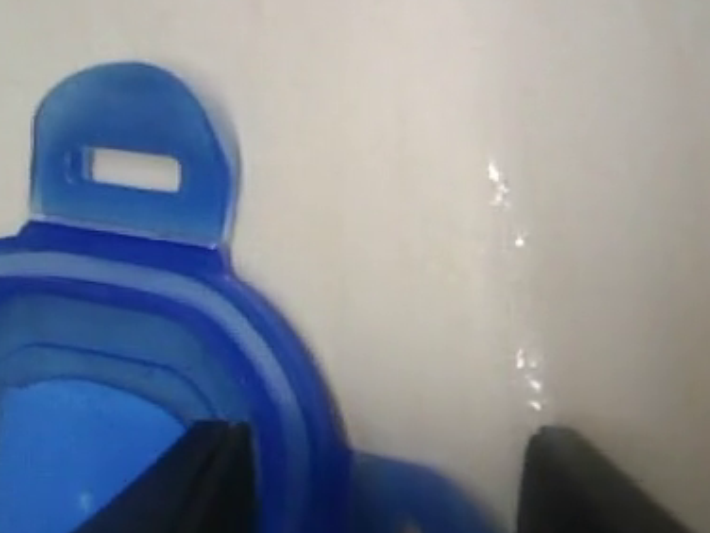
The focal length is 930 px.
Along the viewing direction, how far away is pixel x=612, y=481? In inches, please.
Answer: From the viewpoint of this photo, pixel x=612, y=481 is 4.1in away.
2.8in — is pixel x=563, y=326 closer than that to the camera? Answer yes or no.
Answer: No
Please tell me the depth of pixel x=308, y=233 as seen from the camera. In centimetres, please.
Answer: From where the picture was taken, pixel x=308, y=233 is about 13.3cm away.
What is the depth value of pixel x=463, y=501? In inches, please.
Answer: Pixel x=463, y=501 appears at a camera distance of 4.9in.
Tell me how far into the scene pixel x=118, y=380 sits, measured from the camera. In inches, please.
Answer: Relative to the camera, pixel x=118, y=380 sits at a depth of 5.6in.
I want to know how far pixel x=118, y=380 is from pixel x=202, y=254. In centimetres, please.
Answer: The estimated distance from pixel x=202, y=254 to pixel x=118, y=380 is 2.4cm.
